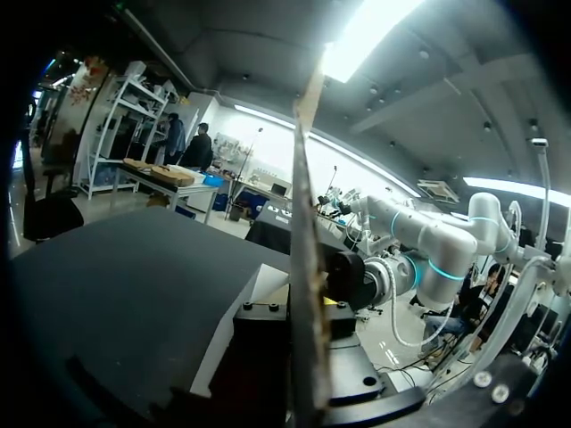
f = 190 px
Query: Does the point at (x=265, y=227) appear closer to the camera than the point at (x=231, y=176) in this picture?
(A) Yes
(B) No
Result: (A) Yes
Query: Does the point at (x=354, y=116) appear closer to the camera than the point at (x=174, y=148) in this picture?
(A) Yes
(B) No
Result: (B) No
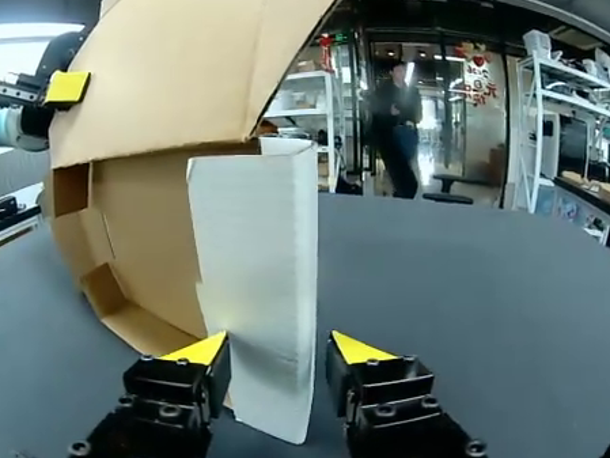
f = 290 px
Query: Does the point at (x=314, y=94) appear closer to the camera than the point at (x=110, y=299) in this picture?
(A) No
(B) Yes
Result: (A) No
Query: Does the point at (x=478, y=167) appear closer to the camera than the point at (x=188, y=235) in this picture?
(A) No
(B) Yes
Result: (A) No
